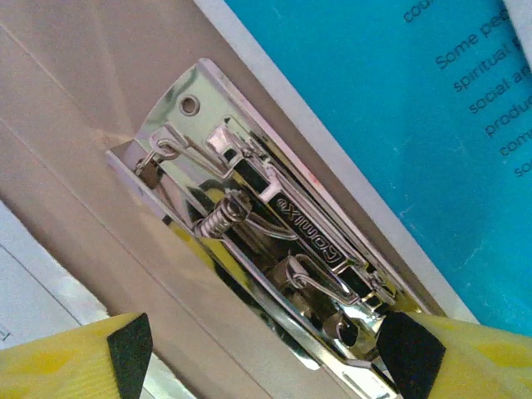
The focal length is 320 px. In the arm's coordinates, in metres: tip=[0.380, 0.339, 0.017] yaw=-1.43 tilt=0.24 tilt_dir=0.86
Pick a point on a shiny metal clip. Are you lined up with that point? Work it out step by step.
Shiny metal clip: pixel (266, 233)
Spot straight below the gripper: (274, 326)
Error right in the image: about -0.002 m
Error up in the image: about 0.029 m
Image right, in the arm's axes = (cos(yaw), sin(yaw)) = (cos(-1.43), sin(-1.43)) = (0.140, -0.990)
Image up, in the arm's axes = (-sin(yaw), cos(yaw)) = (0.990, 0.140)
Move = error right * image right + error up * image up = -0.002 * (0.140, -0.990) + 0.029 * (0.990, 0.140) = (0.028, 0.006) m
Target = tip + move = (0.380, 0.339) + (0.028, 0.006) = (0.408, 0.345) m
Length of the move = sqrt(0.028^2 + 0.006^2) = 0.029 m
Lined up (within 0.02 m)? 0.029 >= 0.02, so no
